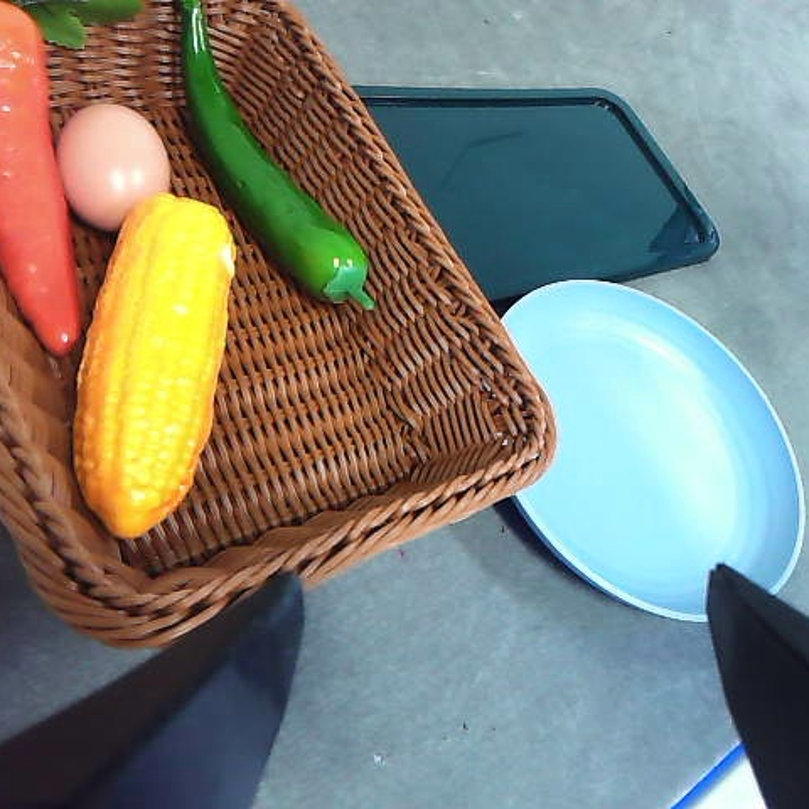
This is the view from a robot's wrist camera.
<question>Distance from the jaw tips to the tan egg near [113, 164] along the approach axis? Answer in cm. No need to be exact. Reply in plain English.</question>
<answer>The approach depth from the fingertips to the tan egg near [113, 164] is about 22 cm.</answer>
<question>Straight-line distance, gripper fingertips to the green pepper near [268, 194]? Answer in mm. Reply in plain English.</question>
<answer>The green pepper near [268, 194] is located 283 mm from the end effector's fingertips.</answer>
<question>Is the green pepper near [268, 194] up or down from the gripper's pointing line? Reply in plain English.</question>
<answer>For pointing at the green pepper near [268, 194], the required vertical shift in the gripper's own frame is up.</answer>
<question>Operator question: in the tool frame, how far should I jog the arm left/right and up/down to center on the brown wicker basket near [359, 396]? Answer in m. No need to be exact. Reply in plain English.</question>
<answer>To center the brown wicker basket near [359, 396] on the tool axis, the gripper moves 0.07 m left and 0.05 m down.</answer>
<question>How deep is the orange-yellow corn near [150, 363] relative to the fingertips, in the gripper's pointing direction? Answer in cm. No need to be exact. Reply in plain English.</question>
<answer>Ignoring sideways offset, the orange-yellow corn near [150, 363] is ahead of the fingertips along the tool axis by 15 cm.</answer>
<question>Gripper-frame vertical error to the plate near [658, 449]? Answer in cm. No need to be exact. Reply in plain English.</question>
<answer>The up/down offset of the plate near [658, 449] from the tool axis, in the gripper's frame, is 10 cm down.</answer>
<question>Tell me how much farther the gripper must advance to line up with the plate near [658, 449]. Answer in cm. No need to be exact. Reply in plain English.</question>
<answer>The axial distance from the jaws to the plate near [658, 449] is 29 cm.</answer>
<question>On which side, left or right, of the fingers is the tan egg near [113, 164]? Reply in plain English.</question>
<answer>The tan egg near [113, 164] lies to the gripper's left.</answer>
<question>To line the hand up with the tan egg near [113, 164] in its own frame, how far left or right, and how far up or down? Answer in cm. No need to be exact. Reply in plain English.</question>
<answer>To line the gripper up with the tan egg near [113, 164] in its own frame, it should move 16 cm left and 5 cm up.</answer>
